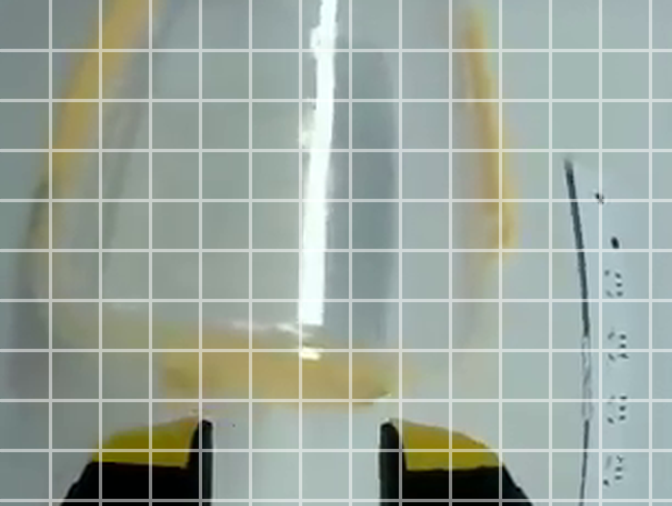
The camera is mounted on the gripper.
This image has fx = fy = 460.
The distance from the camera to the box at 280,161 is 21.9 cm.
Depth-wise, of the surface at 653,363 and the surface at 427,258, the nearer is the surface at 427,258.
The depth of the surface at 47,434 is 15.0 cm.
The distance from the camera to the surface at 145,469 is 8.1 cm.
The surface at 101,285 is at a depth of 17.4 cm.
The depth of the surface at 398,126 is 25.2 cm.
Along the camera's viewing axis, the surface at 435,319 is 22.6 cm out.
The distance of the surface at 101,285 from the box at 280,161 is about 10.1 cm.
